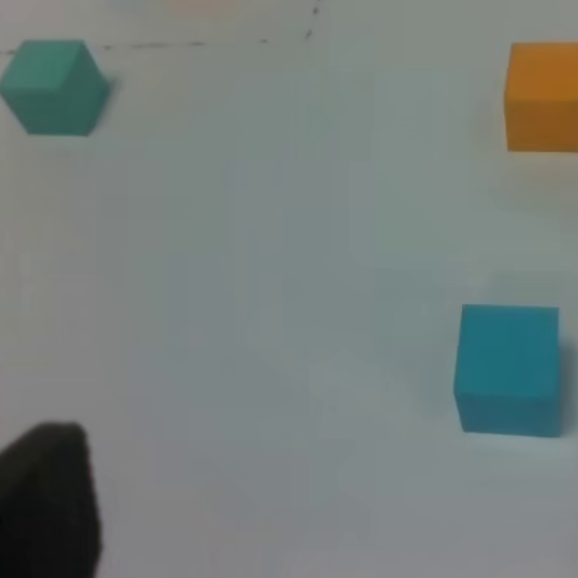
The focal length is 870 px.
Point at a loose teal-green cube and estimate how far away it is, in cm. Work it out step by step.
Location: (52, 84)
Opposite edges: (53, 41), (53, 135)
Size in pixels = 135 - 41 = 94 px
Actual size ≈ 5.7 cm
Depth = focal length × actual size / size in pixels = 870 × 5.7 / 94 = 52.8 cm
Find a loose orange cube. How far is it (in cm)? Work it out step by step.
Location: (546, 97)
Opposite edges: (546, 151), (548, 42)
Size in pixels = √((548 - 546)² + (151 - 42)²) = 109 px
Actual size ≈ 5.6 cm
Depth = focal length × actual size / size in pixels = 870 × 5.6 / 109 = 44.7 cm
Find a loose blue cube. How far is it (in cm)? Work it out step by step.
Location: (509, 368)
Opposite edges: (507, 433), (512, 306)
Size in pixels = √((512 - 507)² + (433 - 306)²) = 127 px
Actual size ≈ 5.4 cm
Depth = focal length × actual size / size in pixels = 870 × 5.4 / 127 = 37.0 cm
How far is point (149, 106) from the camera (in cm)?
55.0
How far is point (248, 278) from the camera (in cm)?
45.3
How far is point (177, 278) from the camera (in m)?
0.462
